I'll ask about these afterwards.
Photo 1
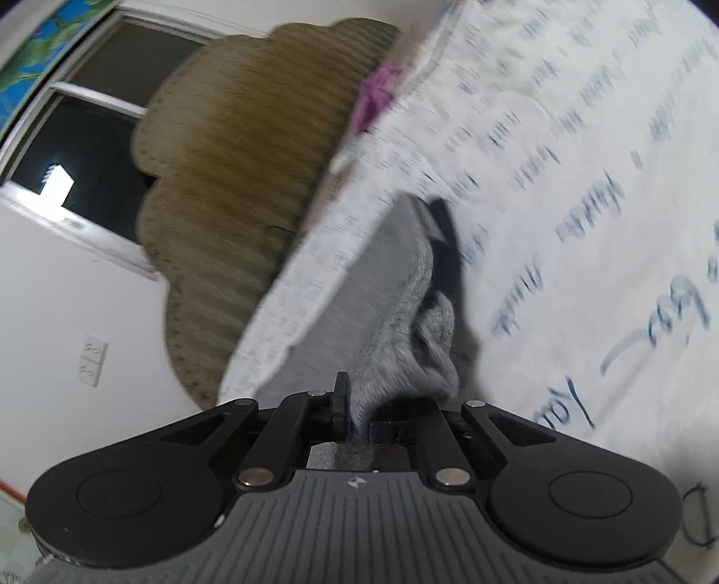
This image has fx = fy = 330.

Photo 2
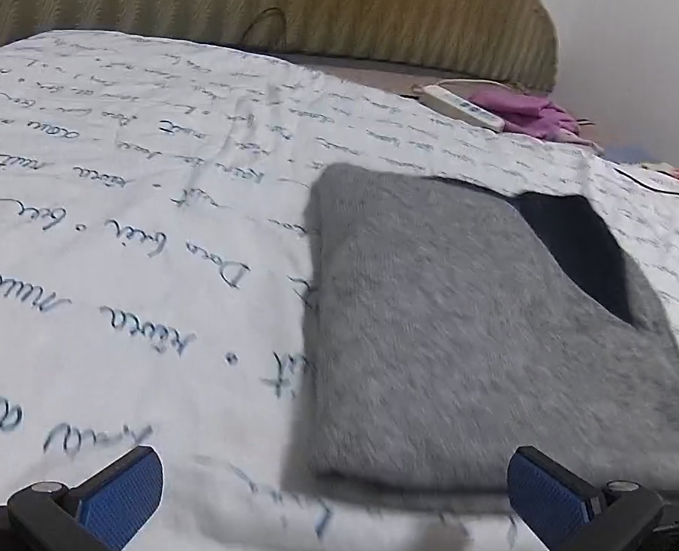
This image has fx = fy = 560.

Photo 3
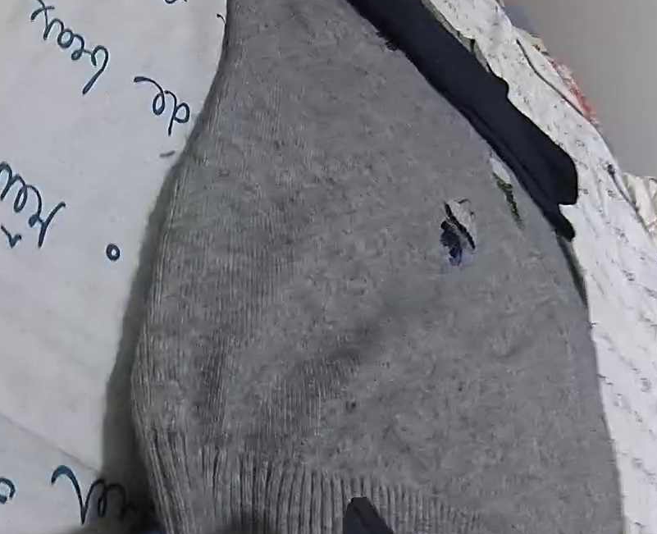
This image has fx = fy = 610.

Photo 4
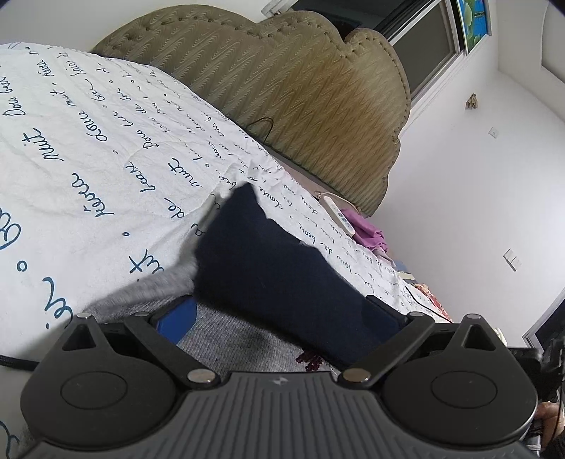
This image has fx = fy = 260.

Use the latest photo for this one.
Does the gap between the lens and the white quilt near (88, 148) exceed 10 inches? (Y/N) N
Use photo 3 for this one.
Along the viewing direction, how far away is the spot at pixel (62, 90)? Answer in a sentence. The depth is 6.6 inches.
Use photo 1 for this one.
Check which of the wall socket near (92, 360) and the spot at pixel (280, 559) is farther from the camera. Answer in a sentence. The wall socket near (92, 360) is further away.
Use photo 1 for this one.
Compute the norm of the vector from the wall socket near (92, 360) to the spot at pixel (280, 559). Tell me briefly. Around 50.9 inches.
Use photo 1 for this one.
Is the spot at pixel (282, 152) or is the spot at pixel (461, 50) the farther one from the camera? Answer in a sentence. That's the spot at pixel (282, 152).
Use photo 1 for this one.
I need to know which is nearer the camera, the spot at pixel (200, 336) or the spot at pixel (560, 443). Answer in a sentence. The spot at pixel (560, 443) is nearer the lens.
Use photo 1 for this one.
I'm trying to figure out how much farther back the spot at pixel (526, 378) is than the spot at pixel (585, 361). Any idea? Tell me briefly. Around 1.0 inches, I think.
